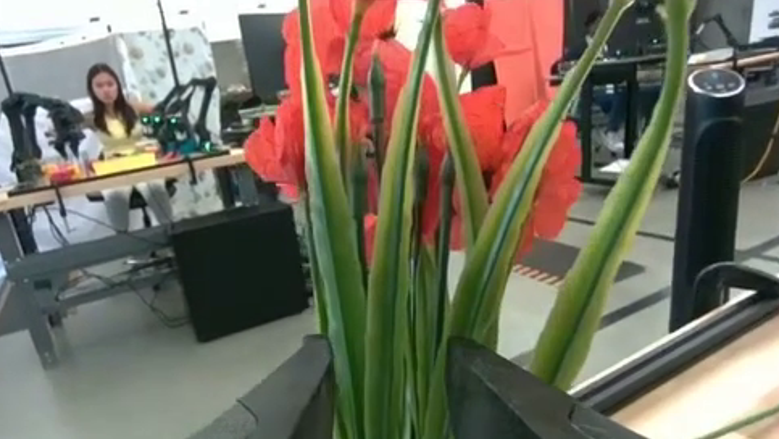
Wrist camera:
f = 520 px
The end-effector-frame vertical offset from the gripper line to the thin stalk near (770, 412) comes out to 168 millimeters down.
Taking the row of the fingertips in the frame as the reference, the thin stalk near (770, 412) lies below it.
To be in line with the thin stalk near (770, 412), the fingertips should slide 293 millimeters to the right.
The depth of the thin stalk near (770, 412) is 368 millimeters.
